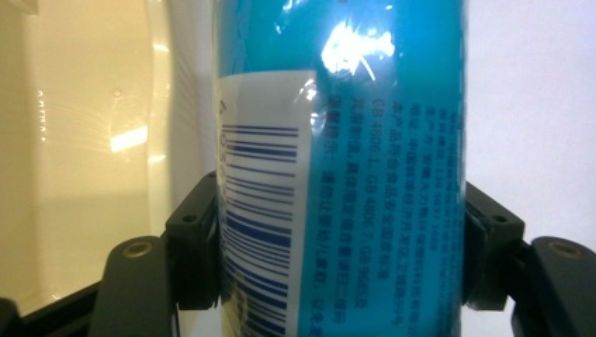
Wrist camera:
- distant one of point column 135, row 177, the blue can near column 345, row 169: Point column 135, row 177.
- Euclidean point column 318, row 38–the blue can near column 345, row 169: 2.5 centimeters.
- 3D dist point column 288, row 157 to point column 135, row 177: 27.0 centimeters.
